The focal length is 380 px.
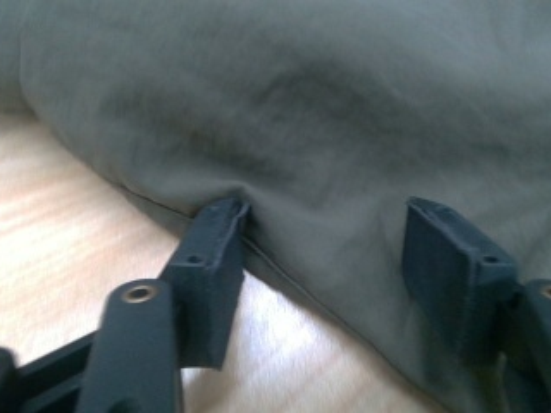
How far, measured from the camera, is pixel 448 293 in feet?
0.24

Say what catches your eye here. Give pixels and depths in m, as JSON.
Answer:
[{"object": "cloth", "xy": [333, 104], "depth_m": 0.096}]

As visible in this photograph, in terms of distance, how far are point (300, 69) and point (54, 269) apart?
0.09 meters

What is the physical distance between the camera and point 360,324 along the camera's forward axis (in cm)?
8.7

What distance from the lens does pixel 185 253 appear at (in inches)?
2.83

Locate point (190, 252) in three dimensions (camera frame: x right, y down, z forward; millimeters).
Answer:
(-16, 9, 73)

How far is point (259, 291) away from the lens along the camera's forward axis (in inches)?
3.71

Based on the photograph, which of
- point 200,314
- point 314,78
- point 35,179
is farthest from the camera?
point 35,179

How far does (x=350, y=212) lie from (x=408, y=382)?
0.142 ft

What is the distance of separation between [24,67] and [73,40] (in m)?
0.02

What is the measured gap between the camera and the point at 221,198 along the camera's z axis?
0.316 ft

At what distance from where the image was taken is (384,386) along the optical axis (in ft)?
0.30

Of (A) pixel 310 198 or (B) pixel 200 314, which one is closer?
(B) pixel 200 314

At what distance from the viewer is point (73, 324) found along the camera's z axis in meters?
0.10

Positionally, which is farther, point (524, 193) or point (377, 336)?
point (524, 193)

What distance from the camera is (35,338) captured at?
3.89 inches

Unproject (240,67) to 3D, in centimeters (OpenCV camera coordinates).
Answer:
(-0.9, -3.4, 9.1)

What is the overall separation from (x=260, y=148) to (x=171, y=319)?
0.169 ft
